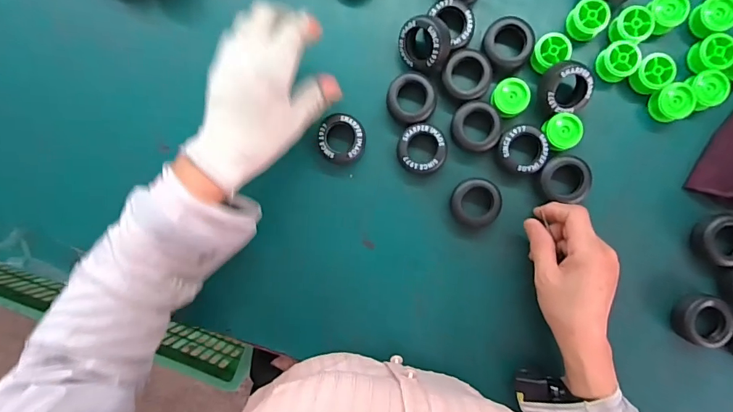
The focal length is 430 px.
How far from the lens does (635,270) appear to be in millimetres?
441

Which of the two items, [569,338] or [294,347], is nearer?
[569,338]

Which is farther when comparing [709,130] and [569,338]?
[709,130]

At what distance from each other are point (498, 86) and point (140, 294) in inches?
14.62

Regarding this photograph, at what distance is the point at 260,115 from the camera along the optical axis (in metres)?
0.358

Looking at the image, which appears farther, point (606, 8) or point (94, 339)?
point (606, 8)

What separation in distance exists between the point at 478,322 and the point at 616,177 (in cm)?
21.1

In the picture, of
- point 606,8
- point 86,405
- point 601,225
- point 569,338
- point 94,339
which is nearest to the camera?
point 86,405

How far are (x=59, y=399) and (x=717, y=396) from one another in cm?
57.1

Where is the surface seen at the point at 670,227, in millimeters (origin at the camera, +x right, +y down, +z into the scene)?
(306, 23, 427)

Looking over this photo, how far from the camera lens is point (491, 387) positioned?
1.383 feet

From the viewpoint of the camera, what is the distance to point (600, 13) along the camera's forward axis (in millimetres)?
418

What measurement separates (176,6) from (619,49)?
0.451 meters

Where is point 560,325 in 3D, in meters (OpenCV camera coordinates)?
(0.176, 0.109, 0.382)

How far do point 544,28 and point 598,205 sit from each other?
19.4cm

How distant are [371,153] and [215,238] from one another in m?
0.176

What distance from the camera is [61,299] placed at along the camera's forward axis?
343 mm

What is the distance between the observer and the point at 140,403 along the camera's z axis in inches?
46.73

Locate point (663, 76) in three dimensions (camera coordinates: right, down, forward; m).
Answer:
(0.285, -0.124, 0.415)

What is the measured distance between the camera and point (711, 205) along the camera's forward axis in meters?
0.419

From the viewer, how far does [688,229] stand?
423 millimetres

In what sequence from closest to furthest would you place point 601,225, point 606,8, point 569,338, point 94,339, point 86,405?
point 86,405
point 94,339
point 569,338
point 606,8
point 601,225

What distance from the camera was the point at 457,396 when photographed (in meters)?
0.320
